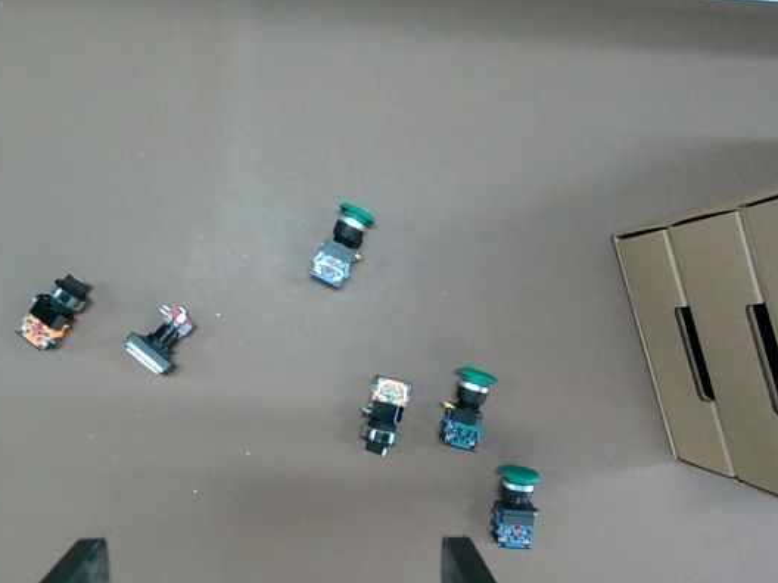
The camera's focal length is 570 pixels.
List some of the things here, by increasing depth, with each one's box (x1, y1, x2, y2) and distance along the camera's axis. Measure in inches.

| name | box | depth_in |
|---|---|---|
| green-topped small robot | [309, 203, 376, 289] | 21.8 |
| green-topped small robot | [439, 367, 497, 451] | 22.0 |
| green-topped small robot | [491, 465, 541, 549] | 22.1 |

